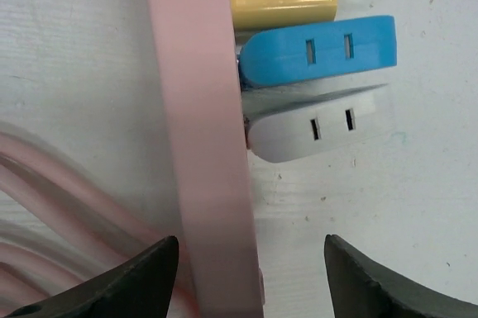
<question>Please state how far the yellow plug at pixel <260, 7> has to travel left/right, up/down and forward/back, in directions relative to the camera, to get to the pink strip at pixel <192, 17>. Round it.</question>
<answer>2 cm to the left, 1 cm down and 1 cm back</answer>
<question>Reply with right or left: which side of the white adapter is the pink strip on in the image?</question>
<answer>Left</answer>
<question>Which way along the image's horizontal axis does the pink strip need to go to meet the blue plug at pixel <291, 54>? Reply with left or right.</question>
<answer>Right</answer>
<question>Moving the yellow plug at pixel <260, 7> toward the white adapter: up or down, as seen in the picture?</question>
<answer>Down</answer>
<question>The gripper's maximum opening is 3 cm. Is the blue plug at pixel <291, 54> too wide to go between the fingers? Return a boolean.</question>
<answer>False</answer>
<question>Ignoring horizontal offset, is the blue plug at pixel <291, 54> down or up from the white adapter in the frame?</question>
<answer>Up</answer>
